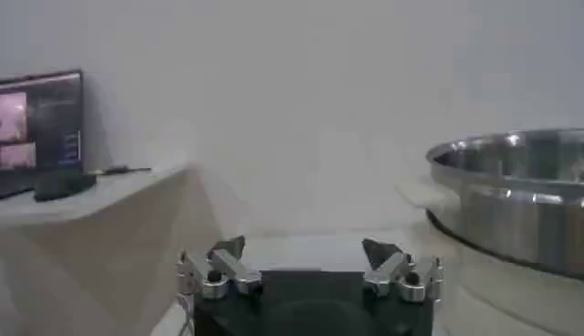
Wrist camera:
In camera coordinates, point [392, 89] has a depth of 25.0 in.
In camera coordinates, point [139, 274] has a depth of 33.4 in.
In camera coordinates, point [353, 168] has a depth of 27.0 in.
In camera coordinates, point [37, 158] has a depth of 28.2 in.
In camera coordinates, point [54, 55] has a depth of 28.8 in.
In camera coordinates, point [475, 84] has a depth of 23.8 in.
